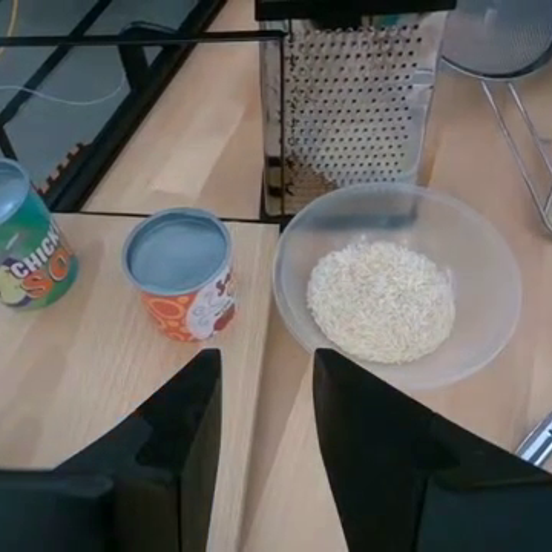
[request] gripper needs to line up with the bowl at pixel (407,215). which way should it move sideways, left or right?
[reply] right
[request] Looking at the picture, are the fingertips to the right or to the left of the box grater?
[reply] left
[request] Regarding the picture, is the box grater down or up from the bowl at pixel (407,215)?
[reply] up
